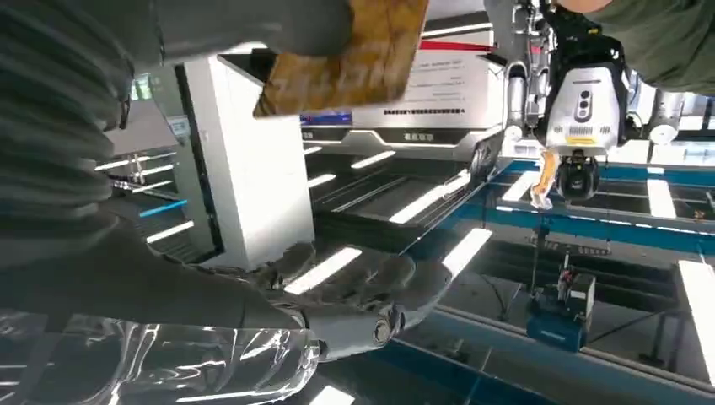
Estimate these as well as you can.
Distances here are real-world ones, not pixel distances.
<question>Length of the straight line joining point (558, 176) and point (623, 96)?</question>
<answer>Just about 0.479 metres.</answer>
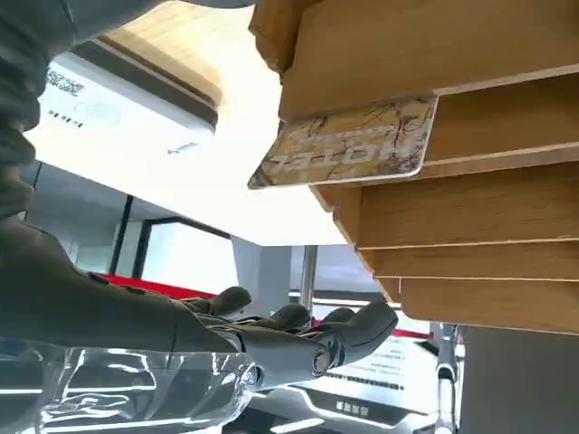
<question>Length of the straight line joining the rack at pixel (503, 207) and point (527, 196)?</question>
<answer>Just about 0.010 metres.</answer>
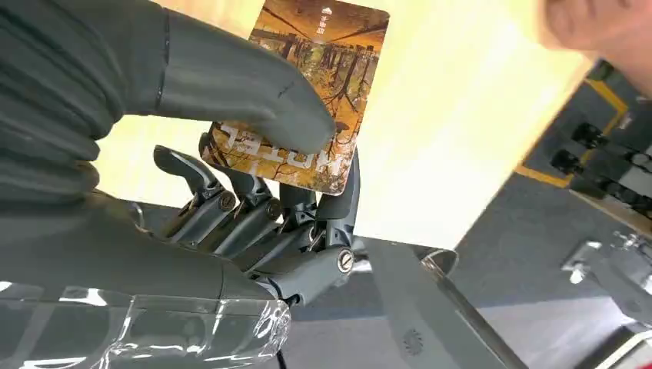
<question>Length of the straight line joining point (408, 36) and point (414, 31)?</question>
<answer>Just about 0.006 metres.</answer>
